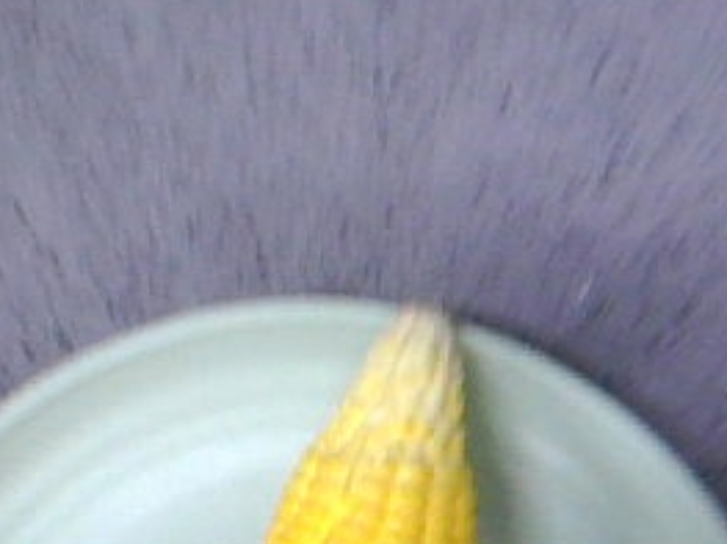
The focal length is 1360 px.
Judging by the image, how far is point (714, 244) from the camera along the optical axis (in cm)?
33.8

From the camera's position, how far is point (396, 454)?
0.881ft

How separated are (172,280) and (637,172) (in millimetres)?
118

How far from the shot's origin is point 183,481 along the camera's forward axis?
29.9 centimetres

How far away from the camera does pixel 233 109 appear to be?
338mm

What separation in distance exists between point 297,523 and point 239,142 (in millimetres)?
108

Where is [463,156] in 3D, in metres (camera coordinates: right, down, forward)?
(0.025, -0.029, 0.340)

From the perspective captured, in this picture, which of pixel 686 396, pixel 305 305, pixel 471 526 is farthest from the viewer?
pixel 686 396

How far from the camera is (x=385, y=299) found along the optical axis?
12.81 inches

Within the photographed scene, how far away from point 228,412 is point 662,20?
0.155 m

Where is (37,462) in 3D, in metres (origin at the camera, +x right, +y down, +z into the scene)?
(-0.068, 0.040, 0.288)

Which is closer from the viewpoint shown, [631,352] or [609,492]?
[609,492]

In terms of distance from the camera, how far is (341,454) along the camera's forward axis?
0.269 metres

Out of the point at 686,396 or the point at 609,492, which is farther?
the point at 686,396

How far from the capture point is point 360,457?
26.8 cm

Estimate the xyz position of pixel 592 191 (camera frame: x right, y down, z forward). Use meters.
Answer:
(0.057, -0.020, 0.340)

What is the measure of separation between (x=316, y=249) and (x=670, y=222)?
88 mm

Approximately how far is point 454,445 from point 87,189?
11.4 centimetres

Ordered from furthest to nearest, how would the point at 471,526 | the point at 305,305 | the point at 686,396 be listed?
the point at 686,396 → the point at 305,305 → the point at 471,526

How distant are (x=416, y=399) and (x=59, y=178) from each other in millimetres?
110

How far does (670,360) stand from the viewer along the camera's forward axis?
32.8 centimetres

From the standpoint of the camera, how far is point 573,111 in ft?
1.136

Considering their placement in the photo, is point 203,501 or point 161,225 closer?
point 203,501
